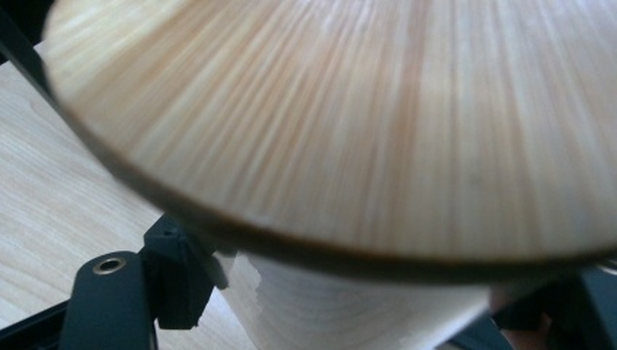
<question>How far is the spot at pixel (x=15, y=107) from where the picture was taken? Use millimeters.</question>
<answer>About 273 millimeters.</answer>
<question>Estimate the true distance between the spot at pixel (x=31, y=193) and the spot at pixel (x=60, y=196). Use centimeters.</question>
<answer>About 2.2 centimeters.</answer>
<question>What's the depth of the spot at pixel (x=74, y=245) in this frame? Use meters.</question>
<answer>About 0.203 meters.</answer>
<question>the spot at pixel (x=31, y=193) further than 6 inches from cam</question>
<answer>Yep.</answer>
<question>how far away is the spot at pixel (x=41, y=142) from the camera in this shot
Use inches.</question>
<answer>About 9.9 inches.</answer>
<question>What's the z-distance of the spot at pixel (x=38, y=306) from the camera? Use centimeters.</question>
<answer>About 18.3 centimeters.</answer>
